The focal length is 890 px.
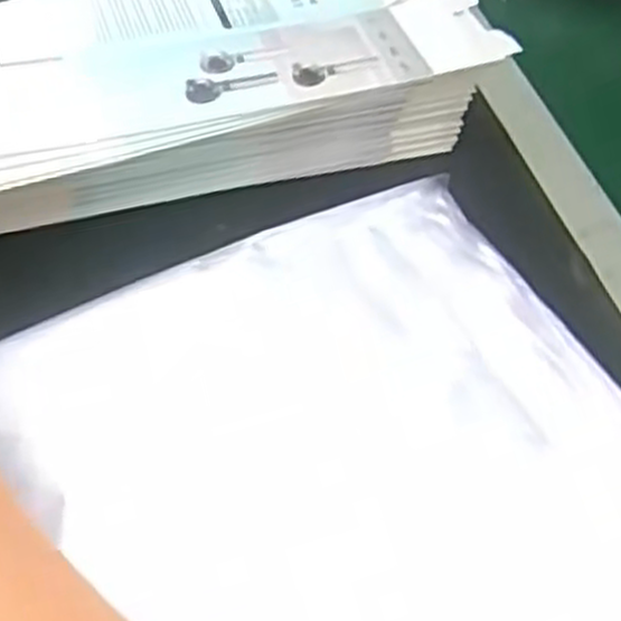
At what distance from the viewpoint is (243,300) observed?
1.183 ft

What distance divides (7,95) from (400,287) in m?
0.185

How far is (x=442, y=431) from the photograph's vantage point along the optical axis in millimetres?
332

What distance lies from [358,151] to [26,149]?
0.158 metres

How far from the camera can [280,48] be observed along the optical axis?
0.413 metres

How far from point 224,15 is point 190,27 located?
0.057 feet

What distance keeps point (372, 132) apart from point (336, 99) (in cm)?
3.8

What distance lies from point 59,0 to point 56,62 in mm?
51

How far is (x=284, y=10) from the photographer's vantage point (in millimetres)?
434

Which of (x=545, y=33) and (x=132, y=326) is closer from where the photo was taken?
(x=132, y=326)

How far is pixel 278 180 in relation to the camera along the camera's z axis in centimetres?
43.3

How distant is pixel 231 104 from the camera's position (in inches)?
15.34

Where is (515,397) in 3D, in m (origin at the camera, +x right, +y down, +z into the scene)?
(0.078, 0.033, 0.341)

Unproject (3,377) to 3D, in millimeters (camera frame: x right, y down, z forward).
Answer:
(-116, 25, 336)

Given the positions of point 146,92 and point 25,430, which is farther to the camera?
point 146,92

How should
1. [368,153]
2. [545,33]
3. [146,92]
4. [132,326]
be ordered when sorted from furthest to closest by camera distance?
[545,33], [368,153], [146,92], [132,326]

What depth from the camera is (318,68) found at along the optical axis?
15.87 inches

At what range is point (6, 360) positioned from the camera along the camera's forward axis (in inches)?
13.46

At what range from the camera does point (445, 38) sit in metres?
0.426

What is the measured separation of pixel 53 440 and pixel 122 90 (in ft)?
0.529

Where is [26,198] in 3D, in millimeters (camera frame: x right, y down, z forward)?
(-125, -49, 389)

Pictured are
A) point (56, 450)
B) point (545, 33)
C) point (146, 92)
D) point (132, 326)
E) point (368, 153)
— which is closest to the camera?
point (56, 450)
